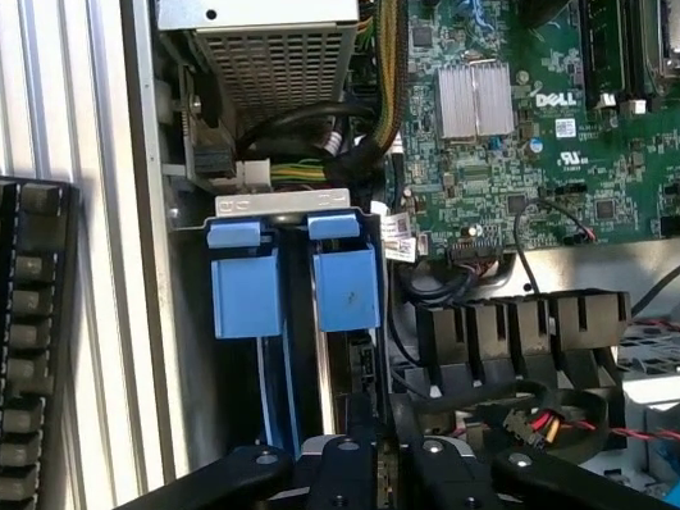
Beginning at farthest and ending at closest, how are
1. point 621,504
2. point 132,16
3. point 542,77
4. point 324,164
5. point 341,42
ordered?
point 542,77 > point 324,164 > point 341,42 > point 132,16 > point 621,504

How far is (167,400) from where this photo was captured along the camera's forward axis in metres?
0.153

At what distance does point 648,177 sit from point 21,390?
410mm

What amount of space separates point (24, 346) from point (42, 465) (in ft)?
0.250

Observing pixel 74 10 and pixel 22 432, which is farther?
pixel 74 10

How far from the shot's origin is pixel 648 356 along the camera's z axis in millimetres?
280

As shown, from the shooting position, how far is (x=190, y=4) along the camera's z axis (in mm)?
155

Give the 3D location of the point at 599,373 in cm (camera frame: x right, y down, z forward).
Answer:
(12.5, 5.7, 24.0)

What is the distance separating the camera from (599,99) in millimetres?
306

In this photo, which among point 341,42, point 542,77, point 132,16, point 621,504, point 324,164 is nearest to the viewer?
point 621,504

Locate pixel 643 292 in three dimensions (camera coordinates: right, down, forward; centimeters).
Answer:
(20.4, 2.5, 33.6)

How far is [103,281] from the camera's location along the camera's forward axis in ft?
1.054

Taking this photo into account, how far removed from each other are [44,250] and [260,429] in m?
0.177

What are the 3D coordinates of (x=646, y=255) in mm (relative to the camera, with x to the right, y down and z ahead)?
(205, 0, 335)

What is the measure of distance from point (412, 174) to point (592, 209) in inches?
4.68

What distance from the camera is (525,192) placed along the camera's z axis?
0.317 meters

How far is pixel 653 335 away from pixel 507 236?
116 millimetres

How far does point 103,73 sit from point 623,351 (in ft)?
1.192

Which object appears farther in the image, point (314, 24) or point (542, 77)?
point (542, 77)

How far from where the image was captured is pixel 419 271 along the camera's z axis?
0.314 m

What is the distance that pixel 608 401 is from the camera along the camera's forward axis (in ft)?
0.778

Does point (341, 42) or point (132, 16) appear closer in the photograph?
point (132, 16)

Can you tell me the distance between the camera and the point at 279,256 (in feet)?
0.580
